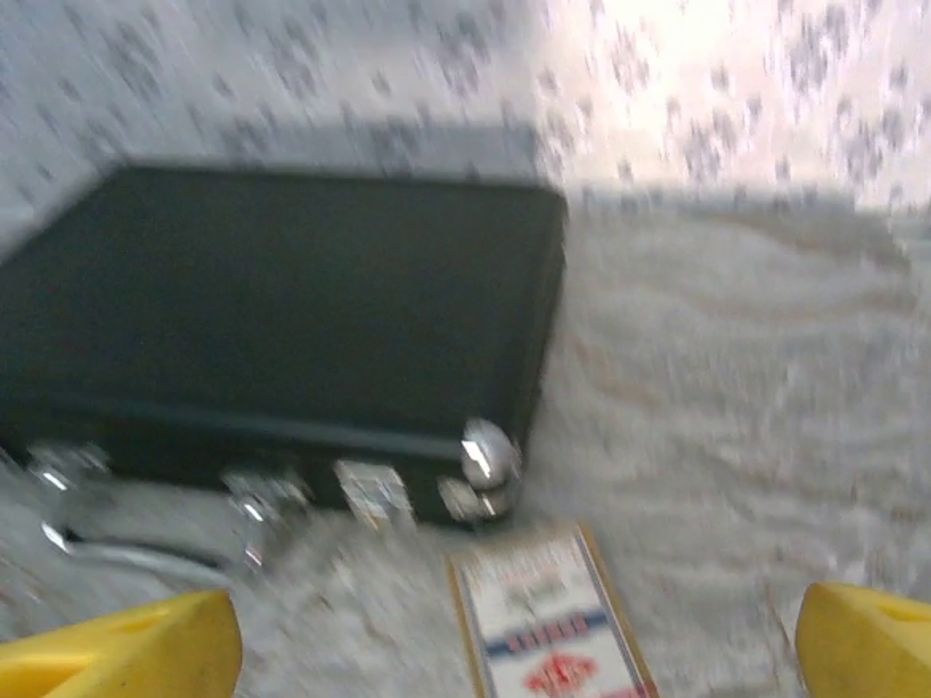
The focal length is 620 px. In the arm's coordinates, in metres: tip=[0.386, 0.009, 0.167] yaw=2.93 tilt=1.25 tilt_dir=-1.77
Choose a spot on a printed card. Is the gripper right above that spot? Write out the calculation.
Printed card: at (558, 646)
Spot straight below the gripper: below the image
Offset right in the image ≈ 0.009 m
Offset up in the image ≈ 0.052 m
Image right, in the arm's axes = (cos(yaw), sin(yaw)) = (cos(2.93), sin(2.93)) = (-0.978, 0.210)
Image up, in the arm's axes = (-sin(yaw), cos(yaw)) = (-0.210, -0.978)
Move = offset right × image right + offset up × image up = 0.009 × (-0.978, 0.210) + 0.052 × (-0.210, -0.978) = (-0.020, -0.049) m
Goal = tip + move = (0.386, 0.009) + (-0.020, -0.049) = (0.366, -0.040) m
Distance to move = √((-0.020)² + (-0.049)²) = 0.053 m
Lined up (within 0.02 m)? 0.053 ≥ 0.02, so no
